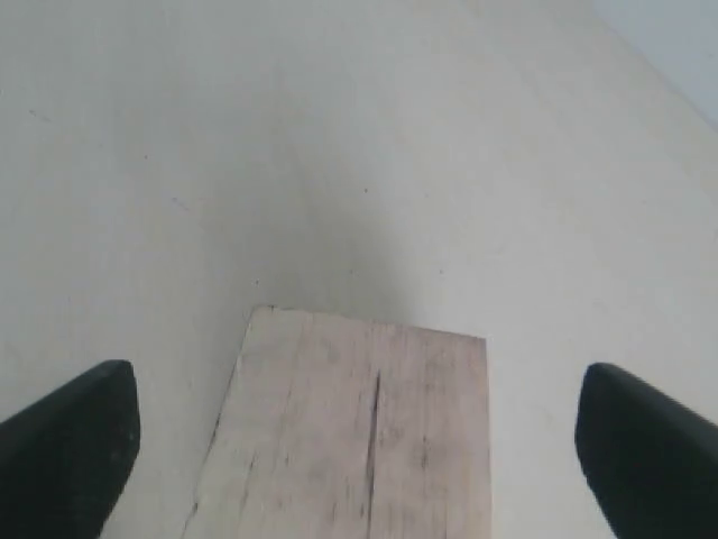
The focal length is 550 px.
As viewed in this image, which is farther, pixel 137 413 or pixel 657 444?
pixel 137 413

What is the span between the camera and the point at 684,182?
0.332m

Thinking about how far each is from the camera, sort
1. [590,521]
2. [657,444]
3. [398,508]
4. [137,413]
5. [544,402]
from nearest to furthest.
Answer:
[657,444]
[137,413]
[398,508]
[590,521]
[544,402]

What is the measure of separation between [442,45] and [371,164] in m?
0.135

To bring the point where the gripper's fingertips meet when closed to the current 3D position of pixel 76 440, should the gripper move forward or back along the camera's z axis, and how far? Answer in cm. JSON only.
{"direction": "back", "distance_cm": 2.5}

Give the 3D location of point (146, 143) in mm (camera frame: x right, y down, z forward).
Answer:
(-125, -62, 330)

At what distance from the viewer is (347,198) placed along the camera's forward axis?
31.1 cm

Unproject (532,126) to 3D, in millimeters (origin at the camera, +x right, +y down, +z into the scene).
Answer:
(112, -78, 355)

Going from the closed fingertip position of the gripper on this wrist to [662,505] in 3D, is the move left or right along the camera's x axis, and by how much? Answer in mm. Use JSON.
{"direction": "right", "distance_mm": 51}

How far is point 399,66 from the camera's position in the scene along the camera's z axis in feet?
1.271

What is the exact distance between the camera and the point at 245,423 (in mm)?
157

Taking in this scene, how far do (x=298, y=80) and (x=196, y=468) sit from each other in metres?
0.252

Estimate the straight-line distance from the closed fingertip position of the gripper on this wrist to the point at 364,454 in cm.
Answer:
4.3

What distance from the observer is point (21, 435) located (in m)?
0.085

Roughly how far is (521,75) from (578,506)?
27.9 centimetres

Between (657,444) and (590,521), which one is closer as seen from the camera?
(657,444)

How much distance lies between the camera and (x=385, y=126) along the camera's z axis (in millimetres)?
349

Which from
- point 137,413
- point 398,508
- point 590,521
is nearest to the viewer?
point 137,413

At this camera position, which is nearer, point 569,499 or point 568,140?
point 569,499

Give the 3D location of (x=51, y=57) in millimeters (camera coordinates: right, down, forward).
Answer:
(-206, -128, 375)

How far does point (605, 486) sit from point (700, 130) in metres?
0.329

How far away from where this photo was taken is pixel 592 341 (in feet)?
0.867

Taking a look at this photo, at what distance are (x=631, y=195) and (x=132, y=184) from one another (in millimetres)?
284

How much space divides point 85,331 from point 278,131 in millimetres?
159

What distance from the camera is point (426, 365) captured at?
0.172 metres

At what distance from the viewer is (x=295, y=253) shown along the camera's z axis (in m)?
0.287

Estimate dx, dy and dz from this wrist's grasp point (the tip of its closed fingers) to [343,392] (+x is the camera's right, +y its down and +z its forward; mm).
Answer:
(-3, 11, 45)
